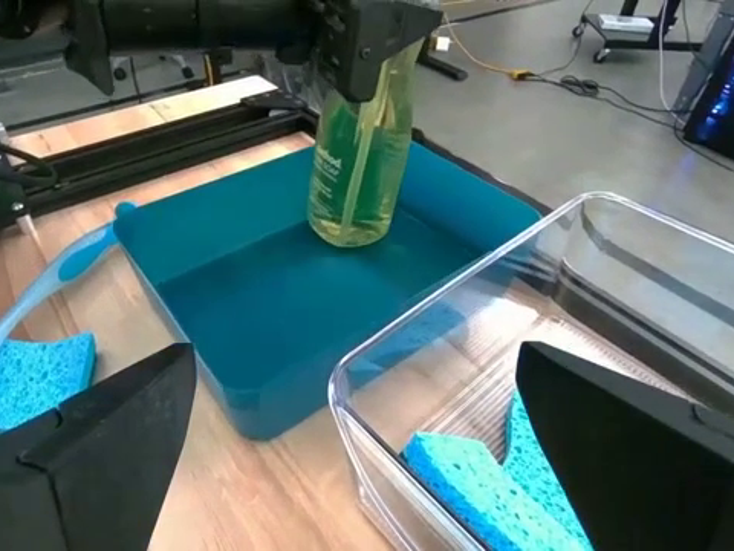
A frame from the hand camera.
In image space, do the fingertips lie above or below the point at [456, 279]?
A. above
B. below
B.
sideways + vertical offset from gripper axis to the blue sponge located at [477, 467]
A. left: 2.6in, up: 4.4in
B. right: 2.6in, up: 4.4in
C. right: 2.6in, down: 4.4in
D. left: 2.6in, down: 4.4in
C.
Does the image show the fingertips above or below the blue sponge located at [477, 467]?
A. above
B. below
A.
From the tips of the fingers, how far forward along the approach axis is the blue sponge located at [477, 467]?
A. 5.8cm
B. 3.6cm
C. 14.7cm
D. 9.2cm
D.
